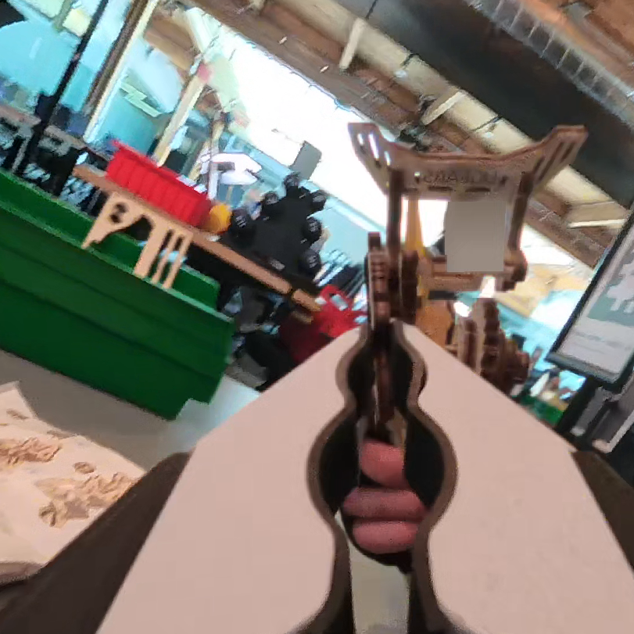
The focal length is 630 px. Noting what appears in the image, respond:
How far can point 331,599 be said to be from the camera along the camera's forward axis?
6.9cm

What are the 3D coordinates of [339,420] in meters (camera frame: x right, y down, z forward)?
(0.004, 0.018, 0.100)

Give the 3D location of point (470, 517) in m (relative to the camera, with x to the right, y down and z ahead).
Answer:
(0.020, 0.027, 0.078)

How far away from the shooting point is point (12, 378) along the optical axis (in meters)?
0.474

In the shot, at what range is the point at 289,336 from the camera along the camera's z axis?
244.4cm

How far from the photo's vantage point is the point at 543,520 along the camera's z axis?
7.7cm

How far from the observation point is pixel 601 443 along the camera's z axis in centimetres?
200.8

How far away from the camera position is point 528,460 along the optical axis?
0.088 m

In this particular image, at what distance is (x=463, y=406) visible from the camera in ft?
0.333

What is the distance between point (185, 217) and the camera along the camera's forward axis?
6.067 ft

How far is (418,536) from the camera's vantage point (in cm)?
7.7
